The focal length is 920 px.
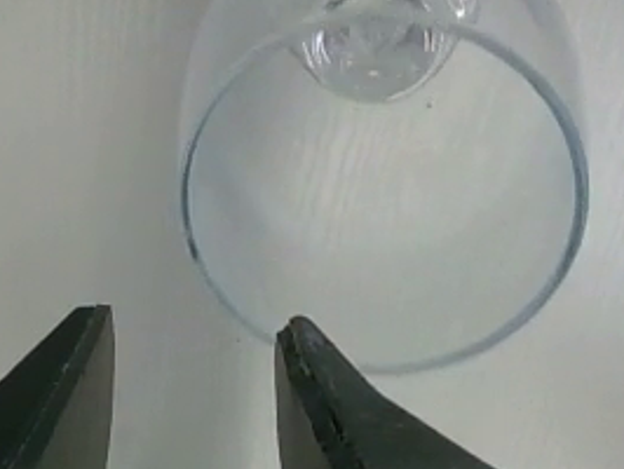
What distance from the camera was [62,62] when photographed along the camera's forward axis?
335 millimetres

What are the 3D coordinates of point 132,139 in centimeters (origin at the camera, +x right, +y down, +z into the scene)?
(-7.0, -3.7, 34.8)

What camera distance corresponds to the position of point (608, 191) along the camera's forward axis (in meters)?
0.348

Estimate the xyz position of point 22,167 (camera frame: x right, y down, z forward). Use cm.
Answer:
(-11.6, -2.7, 35.6)

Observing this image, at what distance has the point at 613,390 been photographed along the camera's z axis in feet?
1.267

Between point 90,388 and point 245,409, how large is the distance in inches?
11.46

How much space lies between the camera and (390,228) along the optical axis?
35.9 cm

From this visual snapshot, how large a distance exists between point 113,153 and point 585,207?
0.175 meters

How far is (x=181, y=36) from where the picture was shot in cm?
32.9

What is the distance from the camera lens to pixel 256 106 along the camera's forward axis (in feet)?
1.113

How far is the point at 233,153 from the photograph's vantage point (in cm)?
34.8

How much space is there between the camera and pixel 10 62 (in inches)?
13.23

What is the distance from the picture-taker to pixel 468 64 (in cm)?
32.9

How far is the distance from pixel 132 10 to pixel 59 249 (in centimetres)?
10.7

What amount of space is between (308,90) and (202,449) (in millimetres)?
176

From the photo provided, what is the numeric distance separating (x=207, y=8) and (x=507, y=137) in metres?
0.117

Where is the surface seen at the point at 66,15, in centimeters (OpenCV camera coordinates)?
(-9.0, -8.1, 32.7)
